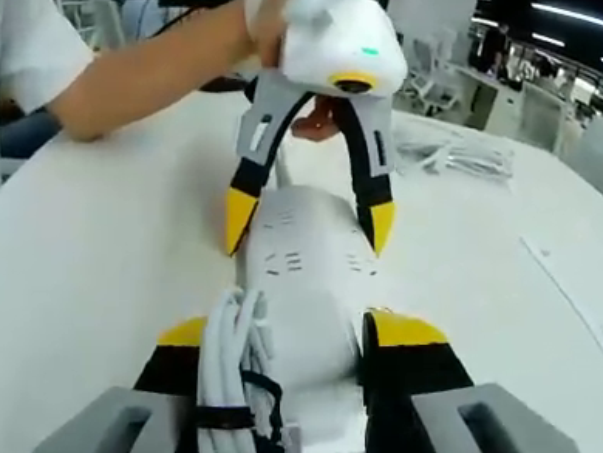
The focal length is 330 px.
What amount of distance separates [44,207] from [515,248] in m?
0.484

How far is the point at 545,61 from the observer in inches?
127.70

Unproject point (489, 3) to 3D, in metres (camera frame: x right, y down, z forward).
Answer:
(3.048, -3.407, 3.665)

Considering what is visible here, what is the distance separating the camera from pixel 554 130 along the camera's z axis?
135.1 cm

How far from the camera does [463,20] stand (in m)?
3.269

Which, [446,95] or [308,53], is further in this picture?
[446,95]

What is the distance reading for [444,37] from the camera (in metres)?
2.999

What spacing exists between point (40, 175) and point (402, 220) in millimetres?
374

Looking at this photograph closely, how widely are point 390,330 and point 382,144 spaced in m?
0.170

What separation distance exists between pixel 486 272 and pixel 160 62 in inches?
14.72

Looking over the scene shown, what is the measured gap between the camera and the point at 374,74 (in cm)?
16.4

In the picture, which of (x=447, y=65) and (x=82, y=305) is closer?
(x=82, y=305)

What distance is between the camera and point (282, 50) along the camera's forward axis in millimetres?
192

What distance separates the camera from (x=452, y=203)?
0.379 m

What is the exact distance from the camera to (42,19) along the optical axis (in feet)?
0.713

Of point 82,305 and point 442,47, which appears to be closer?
point 82,305

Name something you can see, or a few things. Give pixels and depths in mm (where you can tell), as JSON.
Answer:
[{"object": "long panel", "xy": [583, 309]}, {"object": "power strip", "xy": [297, 248], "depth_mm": 214}, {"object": "charger", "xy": [310, 340], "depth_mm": 163}]

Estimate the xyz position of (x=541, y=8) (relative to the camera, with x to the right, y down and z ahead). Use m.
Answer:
(3.573, -2.994, 2.987)
